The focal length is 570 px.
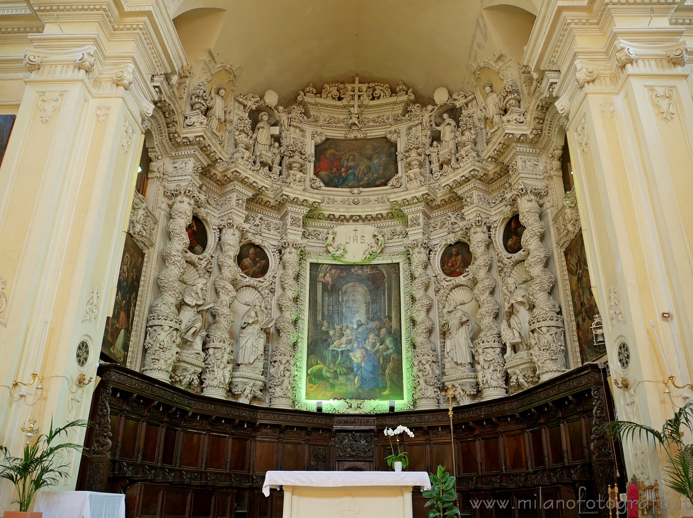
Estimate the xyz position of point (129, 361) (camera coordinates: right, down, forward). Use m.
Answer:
(-4.70, 2.21, 12.31)

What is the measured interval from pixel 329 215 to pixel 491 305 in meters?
5.92

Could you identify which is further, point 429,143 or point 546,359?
point 429,143

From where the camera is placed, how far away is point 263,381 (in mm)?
15078

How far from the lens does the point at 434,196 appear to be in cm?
1702

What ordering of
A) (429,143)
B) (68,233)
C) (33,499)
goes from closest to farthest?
1. (33,499)
2. (68,233)
3. (429,143)

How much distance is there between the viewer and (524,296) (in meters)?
13.8

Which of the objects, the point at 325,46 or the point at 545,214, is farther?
the point at 325,46

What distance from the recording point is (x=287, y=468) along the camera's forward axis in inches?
558

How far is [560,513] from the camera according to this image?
9.49 meters

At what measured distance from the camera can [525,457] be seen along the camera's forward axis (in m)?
11.9

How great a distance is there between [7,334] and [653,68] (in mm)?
10780

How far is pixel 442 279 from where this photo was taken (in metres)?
16.5

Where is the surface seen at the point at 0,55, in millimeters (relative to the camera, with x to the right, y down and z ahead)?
(-6986, -4101, 11469)

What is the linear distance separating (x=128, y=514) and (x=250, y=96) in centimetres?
1248

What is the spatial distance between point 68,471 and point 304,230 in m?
10.7

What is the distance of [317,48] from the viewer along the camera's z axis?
1847 cm

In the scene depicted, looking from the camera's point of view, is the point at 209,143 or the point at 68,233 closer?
the point at 68,233

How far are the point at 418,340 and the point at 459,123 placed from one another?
689cm

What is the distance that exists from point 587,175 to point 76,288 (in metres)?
8.53

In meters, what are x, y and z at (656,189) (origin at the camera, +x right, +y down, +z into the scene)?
(4.62, -1.04, 8.49)

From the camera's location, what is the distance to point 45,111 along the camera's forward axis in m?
9.66

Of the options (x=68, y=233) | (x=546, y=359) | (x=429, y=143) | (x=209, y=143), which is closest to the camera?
(x=68, y=233)
